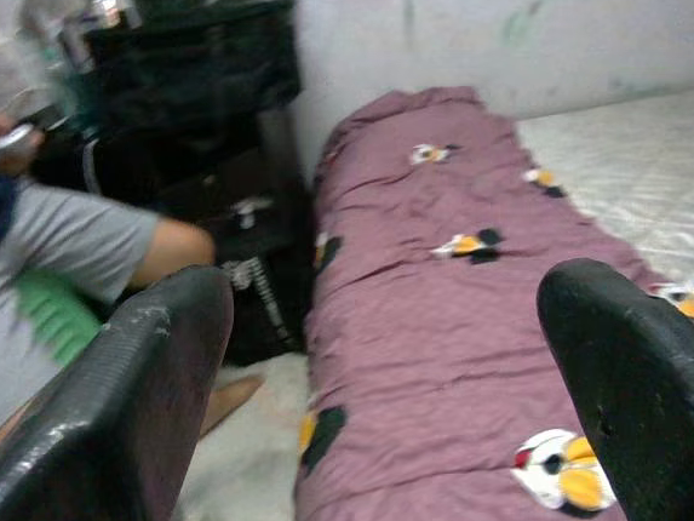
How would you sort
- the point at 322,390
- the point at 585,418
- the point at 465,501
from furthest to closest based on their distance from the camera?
the point at 322,390
the point at 465,501
the point at 585,418

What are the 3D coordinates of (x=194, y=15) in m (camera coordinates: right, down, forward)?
(-0.306, -0.492, 0.993)

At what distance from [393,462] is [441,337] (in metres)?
0.20

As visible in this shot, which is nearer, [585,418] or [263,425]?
[585,418]

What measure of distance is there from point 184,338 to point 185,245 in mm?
924

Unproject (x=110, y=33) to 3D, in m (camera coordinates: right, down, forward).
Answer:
(-0.480, -0.462, 1.012)

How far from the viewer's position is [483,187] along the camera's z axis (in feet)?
3.36

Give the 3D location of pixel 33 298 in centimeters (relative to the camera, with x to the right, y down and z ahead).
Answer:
(-51.0, 6.2, 81.2)

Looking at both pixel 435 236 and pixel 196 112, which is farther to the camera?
pixel 196 112

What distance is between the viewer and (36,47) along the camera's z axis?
1168mm

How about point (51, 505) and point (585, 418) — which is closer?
point (51, 505)

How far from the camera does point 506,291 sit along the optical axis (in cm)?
72.6

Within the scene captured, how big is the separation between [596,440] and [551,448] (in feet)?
1.48

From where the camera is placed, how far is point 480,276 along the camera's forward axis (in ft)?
2.54

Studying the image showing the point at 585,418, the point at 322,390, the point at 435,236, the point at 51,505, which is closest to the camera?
the point at 51,505

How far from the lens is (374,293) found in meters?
0.80

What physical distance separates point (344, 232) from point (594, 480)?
661mm

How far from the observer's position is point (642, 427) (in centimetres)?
6.9

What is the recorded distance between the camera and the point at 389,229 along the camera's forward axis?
3.159ft

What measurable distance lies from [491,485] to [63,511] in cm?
47.1

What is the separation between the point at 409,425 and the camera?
54.7 centimetres

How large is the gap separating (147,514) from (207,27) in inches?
42.70

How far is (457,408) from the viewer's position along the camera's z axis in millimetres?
551
